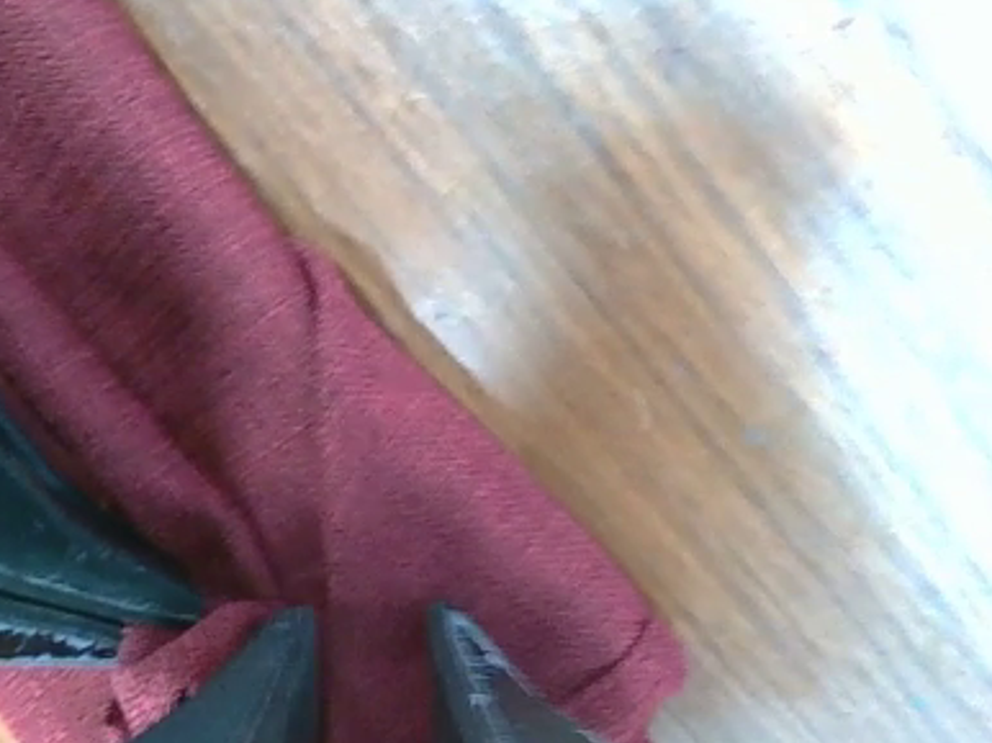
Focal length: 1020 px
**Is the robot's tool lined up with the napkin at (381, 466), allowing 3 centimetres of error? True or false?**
True.

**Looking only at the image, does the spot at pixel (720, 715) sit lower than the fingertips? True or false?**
True.

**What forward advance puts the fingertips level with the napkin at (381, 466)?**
Roughly 0.017 metres ahead of the tips.

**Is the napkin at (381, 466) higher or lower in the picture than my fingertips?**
The napkin at (381, 466) is higher in the picture.

